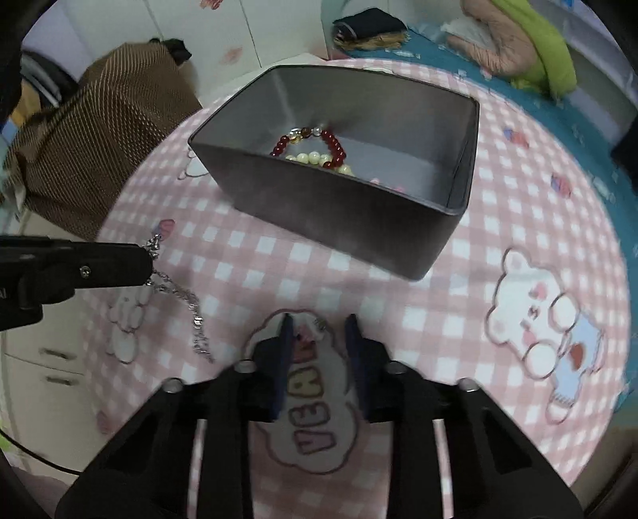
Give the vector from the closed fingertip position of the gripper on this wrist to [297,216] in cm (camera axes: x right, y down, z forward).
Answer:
(-1.3, -6.0, 0.3)

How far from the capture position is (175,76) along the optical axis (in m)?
0.558

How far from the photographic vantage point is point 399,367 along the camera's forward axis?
0.256 ft

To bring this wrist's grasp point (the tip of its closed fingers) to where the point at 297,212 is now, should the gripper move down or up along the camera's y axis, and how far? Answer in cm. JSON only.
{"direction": "up", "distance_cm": 6.1}

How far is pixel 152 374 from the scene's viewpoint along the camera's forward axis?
0.430ft

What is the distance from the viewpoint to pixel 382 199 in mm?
83

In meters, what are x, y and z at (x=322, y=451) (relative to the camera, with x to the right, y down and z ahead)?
(0.002, 0.101, 0.101)

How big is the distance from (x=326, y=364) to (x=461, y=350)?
0.074 m

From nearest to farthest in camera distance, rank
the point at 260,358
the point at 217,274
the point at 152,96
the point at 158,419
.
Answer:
the point at 158,419 → the point at 260,358 → the point at 217,274 → the point at 152,96

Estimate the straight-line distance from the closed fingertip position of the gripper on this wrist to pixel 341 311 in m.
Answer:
0.014

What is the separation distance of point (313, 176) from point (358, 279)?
0.222ft

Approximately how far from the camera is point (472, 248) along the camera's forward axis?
0.431 feet

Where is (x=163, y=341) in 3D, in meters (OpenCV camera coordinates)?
(-0.108, 0.057, 0.140)

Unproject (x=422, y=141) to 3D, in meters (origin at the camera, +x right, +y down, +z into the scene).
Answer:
(0.072, -0.082, 0.147)

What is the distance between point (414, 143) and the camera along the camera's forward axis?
15.2 centimetres

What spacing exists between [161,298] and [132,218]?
114 mm

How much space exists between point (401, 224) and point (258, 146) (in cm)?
13.4

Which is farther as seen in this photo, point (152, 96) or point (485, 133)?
point (152, 96)

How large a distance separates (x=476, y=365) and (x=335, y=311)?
0.087 meters

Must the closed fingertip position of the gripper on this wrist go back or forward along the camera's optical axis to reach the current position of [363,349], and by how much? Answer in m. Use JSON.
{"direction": "back", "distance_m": 0.038}

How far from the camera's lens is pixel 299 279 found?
14.3 centimetres

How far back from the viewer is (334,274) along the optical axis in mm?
140

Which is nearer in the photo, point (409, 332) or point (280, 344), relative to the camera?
point (280, 344)

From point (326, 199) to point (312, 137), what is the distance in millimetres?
116

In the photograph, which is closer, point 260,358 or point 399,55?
point 260,358

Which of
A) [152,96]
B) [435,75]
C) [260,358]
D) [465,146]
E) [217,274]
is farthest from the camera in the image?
[152,96]

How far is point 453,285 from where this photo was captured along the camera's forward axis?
12.5cm
